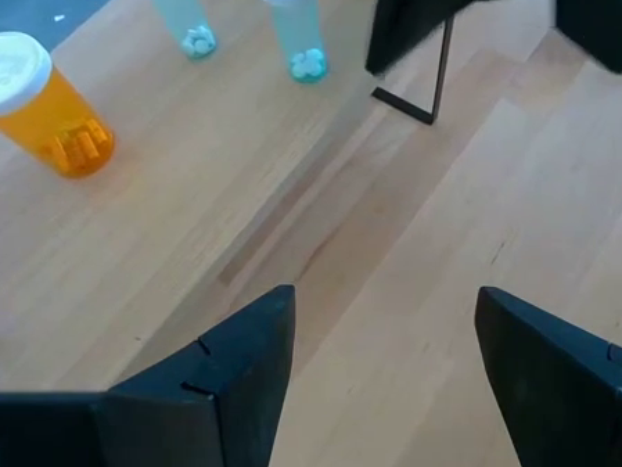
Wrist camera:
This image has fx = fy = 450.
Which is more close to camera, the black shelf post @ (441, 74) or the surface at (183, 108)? The surface at (183, 108) is closer.
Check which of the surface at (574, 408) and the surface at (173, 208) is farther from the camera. The farther one is the surface at (173, 208).
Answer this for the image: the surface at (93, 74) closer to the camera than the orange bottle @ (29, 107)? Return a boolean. false
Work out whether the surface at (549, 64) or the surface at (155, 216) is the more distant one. The surface at (549, 64) lies farther out.
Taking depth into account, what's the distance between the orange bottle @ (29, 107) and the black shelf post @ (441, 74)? roughly 28.6 centimeters
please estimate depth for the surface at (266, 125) About 26.2 centimeters from the camera.
